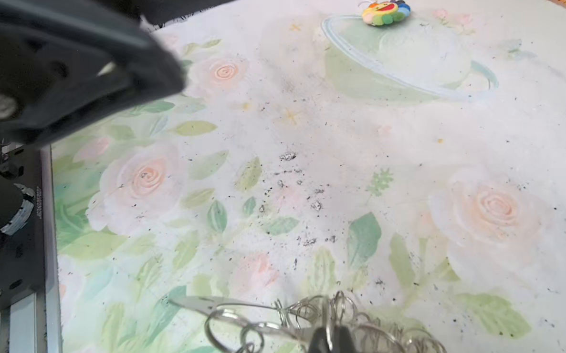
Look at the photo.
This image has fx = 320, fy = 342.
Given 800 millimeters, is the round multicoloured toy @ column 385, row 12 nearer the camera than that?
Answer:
Yes.
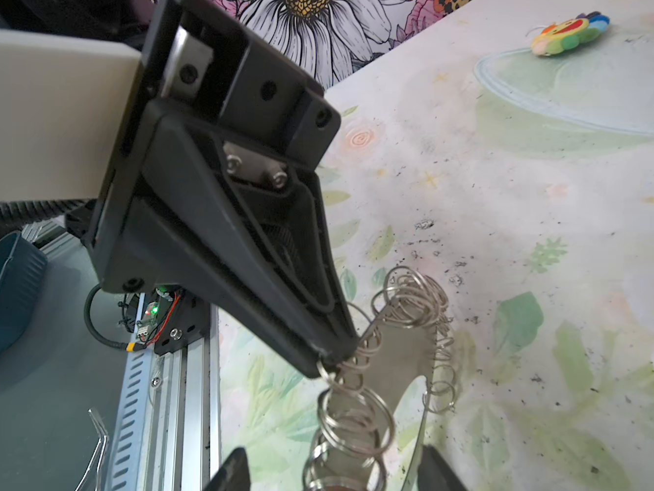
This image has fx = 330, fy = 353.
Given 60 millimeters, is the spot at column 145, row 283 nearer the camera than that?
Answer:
No.
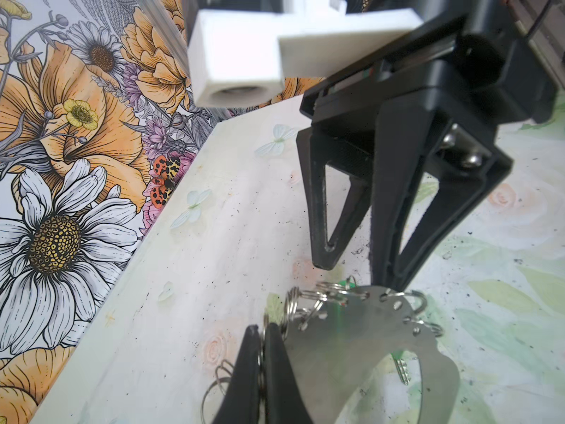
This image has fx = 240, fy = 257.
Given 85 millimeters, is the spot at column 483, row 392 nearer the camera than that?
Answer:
No.
